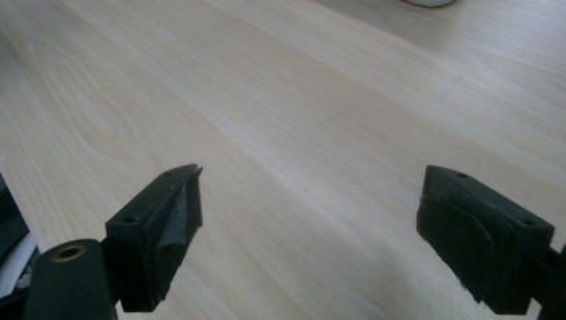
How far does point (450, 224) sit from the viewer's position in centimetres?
8.1

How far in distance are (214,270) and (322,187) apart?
6.5cm

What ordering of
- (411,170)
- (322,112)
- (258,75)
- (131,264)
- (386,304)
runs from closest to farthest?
(131,264) < (386,304) < (411,170) < (322,112) < (258,75)

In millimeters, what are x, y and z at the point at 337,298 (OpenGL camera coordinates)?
(23, -59, -123)

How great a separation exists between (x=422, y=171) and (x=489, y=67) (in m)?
0.087

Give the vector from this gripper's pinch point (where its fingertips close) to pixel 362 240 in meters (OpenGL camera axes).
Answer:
(0.028, -0.031, -0.021)

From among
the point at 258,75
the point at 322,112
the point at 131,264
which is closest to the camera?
the point at 131,264

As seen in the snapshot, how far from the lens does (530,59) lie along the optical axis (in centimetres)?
17.3

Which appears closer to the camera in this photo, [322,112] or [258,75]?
[322,112]

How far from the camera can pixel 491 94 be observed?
16.4cm

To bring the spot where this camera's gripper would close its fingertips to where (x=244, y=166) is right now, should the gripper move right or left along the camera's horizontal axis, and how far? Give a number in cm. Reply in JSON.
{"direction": "left", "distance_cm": 2.9}

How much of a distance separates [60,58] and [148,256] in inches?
9.68

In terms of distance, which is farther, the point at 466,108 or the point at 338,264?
the point at 466,108

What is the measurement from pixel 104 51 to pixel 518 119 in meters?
0.284

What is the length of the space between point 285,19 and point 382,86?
9.6 centimetres

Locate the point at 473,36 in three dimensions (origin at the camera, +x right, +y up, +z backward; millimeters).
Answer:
(125, 81, -188)

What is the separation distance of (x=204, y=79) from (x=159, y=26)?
3.18 inches

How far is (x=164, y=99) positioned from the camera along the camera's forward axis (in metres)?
0.193

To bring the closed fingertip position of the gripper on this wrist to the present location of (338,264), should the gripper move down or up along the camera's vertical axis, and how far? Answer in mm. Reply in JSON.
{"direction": "down", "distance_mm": 40}

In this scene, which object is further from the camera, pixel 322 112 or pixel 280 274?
pixel 322 112

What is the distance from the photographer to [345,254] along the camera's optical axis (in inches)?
5.15

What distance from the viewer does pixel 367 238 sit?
0.133m

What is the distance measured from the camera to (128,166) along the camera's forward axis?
17.0 cm

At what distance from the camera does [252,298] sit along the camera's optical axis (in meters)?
0.127

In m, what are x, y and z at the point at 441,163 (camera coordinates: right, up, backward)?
(0.081, -0.002, -0.147)

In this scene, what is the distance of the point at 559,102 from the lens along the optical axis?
0.513 ft

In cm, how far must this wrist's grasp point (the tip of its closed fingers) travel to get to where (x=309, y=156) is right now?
4.7
